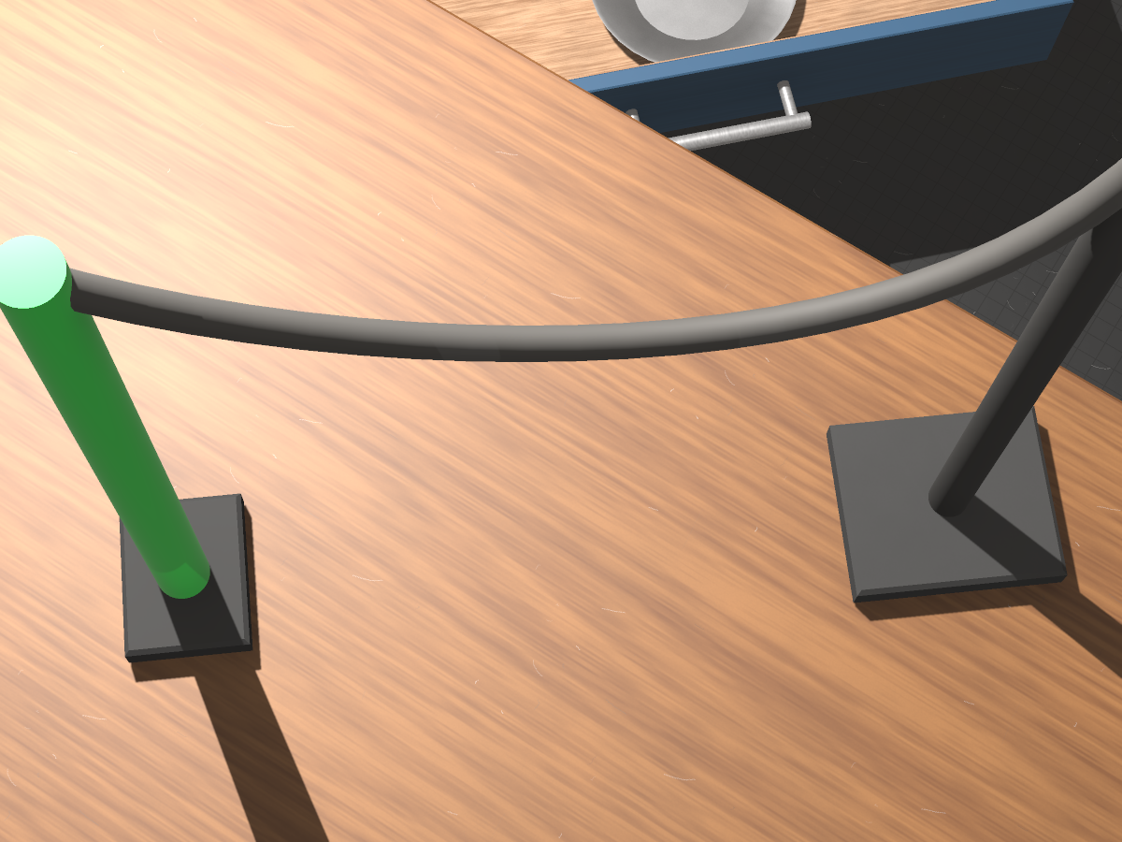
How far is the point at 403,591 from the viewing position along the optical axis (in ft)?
3.004

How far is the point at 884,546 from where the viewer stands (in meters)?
0.912

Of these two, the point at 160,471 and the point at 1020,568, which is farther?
the point at 1020,568

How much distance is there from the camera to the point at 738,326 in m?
0.704

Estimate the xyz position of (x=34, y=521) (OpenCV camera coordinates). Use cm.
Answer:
(-22.8, 4.3, 92.3)

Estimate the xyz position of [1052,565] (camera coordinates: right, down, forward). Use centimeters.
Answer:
(21.0, 6.2, 91.1)

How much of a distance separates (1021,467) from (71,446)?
1.359ft

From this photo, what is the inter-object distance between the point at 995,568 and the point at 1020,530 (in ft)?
0.068

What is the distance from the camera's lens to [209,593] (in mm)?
898

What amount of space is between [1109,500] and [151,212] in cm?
44.8

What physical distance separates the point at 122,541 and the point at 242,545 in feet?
0.168

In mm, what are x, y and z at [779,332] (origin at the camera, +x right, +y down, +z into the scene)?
(72, -29, 704)

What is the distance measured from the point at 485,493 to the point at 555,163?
6.44 inches

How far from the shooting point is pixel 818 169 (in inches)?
66.34

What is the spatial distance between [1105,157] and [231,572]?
3.330 feet

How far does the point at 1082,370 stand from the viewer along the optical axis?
1.632 meters

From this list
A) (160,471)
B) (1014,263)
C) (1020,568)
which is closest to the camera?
(1014,263)

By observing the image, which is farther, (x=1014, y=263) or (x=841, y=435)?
(x=841, y=435)

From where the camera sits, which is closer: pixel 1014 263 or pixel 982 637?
pixel 1014 263

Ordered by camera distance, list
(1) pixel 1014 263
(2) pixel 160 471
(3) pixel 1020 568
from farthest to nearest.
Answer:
(3) pixel 1020 568 → (2) pixel 160 471 → (1) pixel 1014 263

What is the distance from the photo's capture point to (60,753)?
88.9cm

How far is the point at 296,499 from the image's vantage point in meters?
0.929

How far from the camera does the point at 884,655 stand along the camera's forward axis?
0.911m
